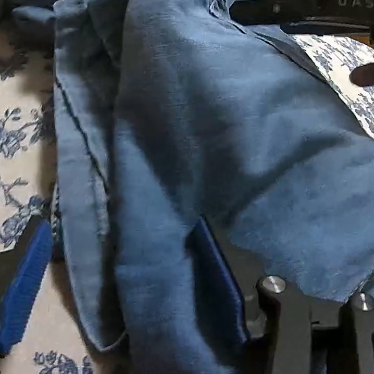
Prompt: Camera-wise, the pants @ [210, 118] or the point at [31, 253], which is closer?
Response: The point at [31, 253].

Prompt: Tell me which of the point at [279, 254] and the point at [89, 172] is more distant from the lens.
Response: The point at [89, 172].

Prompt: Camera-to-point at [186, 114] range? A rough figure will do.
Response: 118 millimetres.

